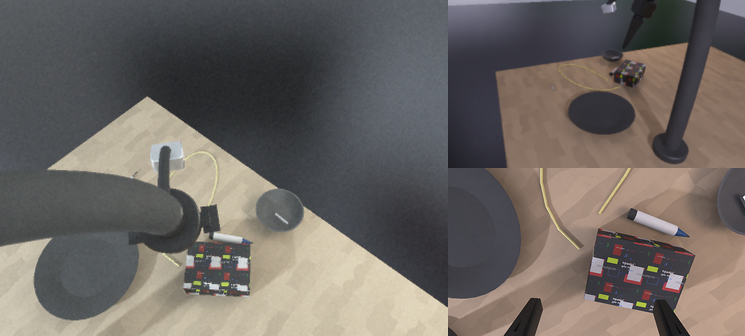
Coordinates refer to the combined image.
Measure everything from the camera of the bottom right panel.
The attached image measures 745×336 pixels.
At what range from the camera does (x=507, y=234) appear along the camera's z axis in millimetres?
254

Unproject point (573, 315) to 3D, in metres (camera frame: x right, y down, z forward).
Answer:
(-0.039, 0.106, 0.302)

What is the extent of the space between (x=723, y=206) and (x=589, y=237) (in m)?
0.185

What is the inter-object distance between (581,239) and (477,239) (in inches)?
5.94

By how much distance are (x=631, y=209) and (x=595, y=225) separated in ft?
0.179

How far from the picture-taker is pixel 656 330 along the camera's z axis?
30.7 centimetres

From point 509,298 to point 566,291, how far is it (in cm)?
9.4

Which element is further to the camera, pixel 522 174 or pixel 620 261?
pixel 522 174

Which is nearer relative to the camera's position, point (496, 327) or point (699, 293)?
point (699, 293)

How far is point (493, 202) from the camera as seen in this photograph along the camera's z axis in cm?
24.5

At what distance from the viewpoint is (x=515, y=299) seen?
296mm

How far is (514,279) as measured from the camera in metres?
0.286

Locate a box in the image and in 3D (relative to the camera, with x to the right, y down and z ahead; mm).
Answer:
(636, 271), at (49, 24, 226)

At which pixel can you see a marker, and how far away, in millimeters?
[655, 223], 244 millimeters

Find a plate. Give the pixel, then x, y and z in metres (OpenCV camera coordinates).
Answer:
[479, 233], at (-0.169, -0.027, 0.264)

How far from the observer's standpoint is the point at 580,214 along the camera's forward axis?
0.845 ft

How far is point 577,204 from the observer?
0.834ft

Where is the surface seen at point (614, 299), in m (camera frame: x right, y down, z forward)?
(0.023, 0.062, 0.237)

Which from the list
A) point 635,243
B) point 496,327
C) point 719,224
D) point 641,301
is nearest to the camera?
point 635,243

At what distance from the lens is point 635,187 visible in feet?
0.809
